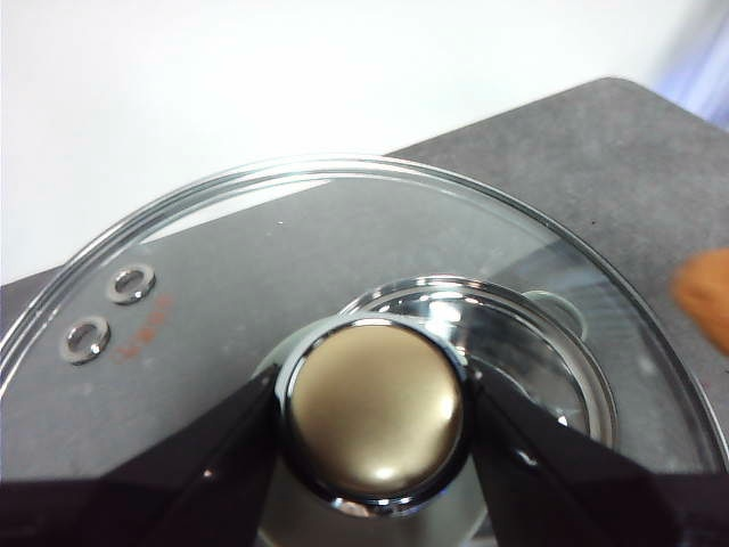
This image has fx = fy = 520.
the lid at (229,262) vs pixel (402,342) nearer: pixel (402,342)
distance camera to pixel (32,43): 49.8 centimetres
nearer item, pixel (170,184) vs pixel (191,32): pixel (191,32)
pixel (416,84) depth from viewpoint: 79.3 centimetres
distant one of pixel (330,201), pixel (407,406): pixel (330,201)
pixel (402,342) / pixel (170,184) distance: 63.6 centimetres
